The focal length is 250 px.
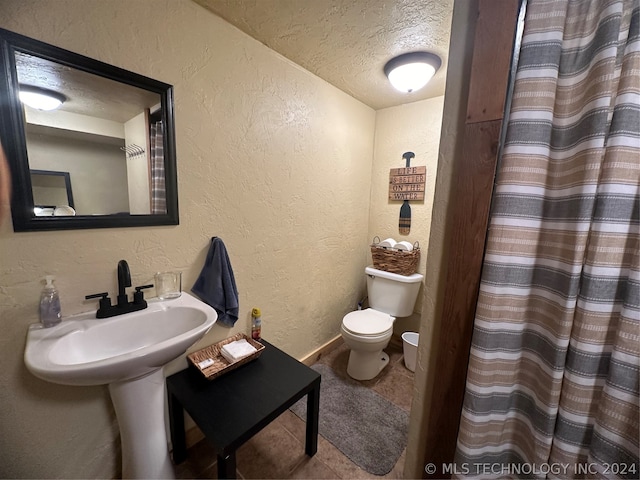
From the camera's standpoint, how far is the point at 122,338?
990 millimetres

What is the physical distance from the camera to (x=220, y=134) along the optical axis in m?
1.27

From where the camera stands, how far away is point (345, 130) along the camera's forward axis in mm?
1995

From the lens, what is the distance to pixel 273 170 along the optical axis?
5.04ft

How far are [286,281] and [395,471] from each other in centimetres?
117

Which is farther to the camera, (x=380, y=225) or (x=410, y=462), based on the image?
(x=380, y=225)

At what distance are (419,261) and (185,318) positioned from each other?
1765 mm

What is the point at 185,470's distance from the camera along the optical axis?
3.93ft

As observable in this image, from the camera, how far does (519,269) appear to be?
0.67m

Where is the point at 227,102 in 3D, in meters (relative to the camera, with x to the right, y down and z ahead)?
(-0.48, -0.72, 1.28)

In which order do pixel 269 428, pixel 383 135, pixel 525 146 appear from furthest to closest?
pixel 383 135 > pixel 269 428 > pixel 525 146

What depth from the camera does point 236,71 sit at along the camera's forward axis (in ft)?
4.25

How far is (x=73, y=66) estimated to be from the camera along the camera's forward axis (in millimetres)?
878

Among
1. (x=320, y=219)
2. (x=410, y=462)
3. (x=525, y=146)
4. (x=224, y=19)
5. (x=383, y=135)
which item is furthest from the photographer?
(x=383, y=135)

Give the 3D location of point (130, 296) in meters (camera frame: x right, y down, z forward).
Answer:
(-0.83, 0.25, 1.08)

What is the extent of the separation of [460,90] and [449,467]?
1.24 meters

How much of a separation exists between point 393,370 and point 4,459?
204 centimetres

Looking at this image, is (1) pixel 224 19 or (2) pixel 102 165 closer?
(2) pixel 102 165

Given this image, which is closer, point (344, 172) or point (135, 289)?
point (135, 289)

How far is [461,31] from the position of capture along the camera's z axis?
73 centimetres

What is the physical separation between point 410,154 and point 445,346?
170cm

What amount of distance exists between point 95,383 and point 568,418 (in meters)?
1.35

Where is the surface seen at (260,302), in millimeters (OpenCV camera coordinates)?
(-383, 402, 1583)
